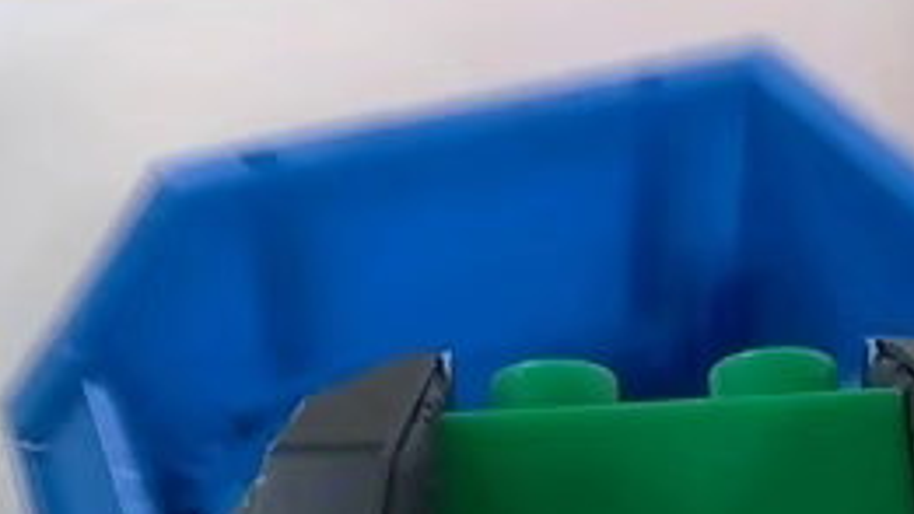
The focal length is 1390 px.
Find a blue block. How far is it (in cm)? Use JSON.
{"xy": [663, 222], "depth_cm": 31.7}
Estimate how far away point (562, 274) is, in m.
0.31
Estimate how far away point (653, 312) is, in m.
0.33
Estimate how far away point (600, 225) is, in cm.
30.9
